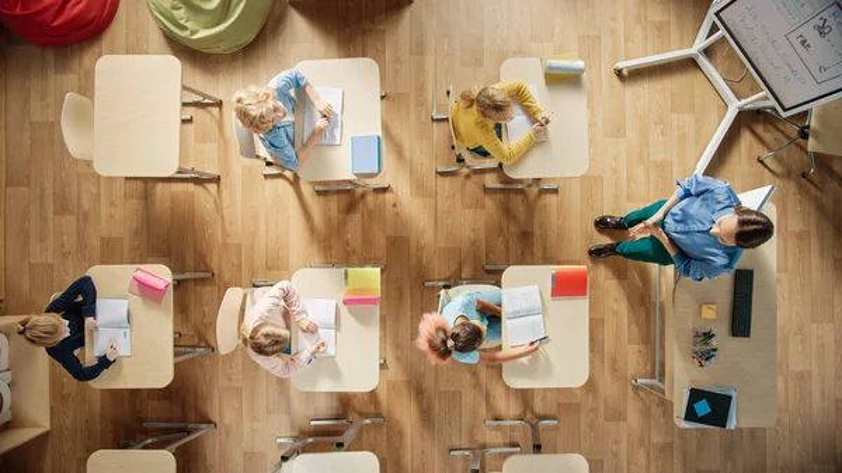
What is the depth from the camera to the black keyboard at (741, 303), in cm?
252.7
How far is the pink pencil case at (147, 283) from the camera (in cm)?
262.7
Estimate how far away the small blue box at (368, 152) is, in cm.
254.5
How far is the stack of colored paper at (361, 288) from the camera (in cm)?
253.9
